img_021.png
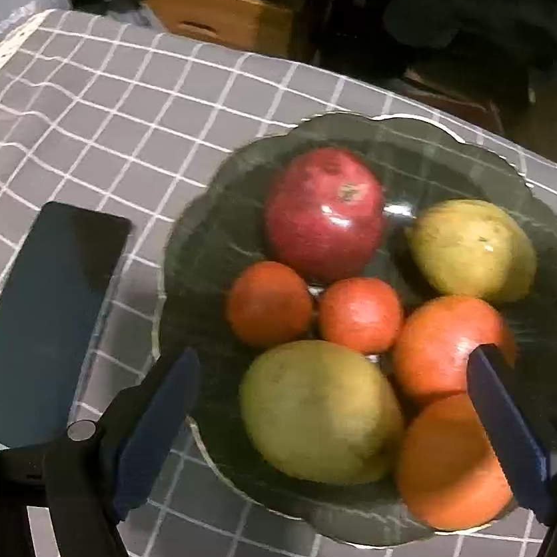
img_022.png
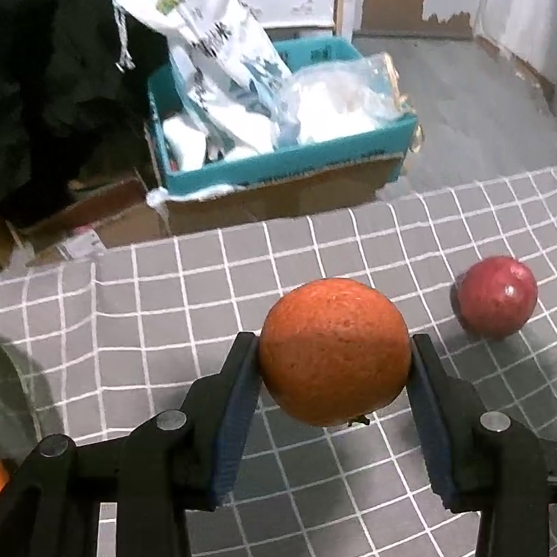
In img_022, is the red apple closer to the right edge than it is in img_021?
yes
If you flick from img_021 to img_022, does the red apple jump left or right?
right
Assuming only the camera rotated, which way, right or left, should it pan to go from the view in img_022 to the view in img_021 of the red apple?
right
